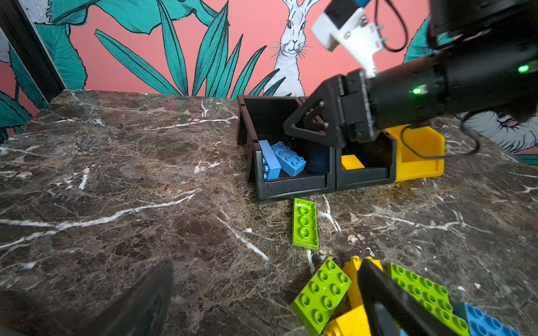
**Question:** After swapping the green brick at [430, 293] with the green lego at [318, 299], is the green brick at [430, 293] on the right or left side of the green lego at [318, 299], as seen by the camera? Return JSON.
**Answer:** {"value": "left"}

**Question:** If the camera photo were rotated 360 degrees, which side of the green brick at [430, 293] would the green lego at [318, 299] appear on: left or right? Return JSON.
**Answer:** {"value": "left"}

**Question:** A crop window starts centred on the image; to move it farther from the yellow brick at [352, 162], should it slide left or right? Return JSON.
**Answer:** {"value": "left"}

